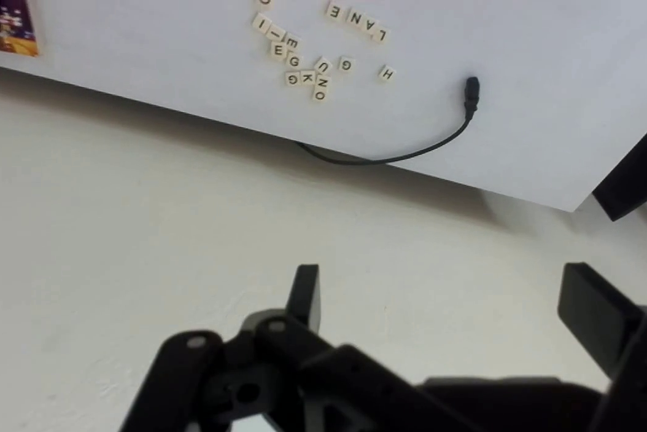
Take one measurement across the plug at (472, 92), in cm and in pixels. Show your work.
Real size ≈ 5.8 cm
Edge pixels: (472, 77), (472, 117)
Size in the image = 117 - 77 = 40 px
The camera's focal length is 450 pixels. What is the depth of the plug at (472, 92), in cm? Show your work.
Distance from the camera = focal length · real size / size in the image = 450 · 5.8 / 40 = 65.2 cm
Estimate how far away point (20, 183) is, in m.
0.489
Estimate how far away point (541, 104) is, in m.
0.662
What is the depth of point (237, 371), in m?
0.111
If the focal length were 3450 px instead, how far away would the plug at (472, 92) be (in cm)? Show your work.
Distance from the camera = focal length · real size / size in the image = 3450 · 5.8 / 40 = 500.2 cm
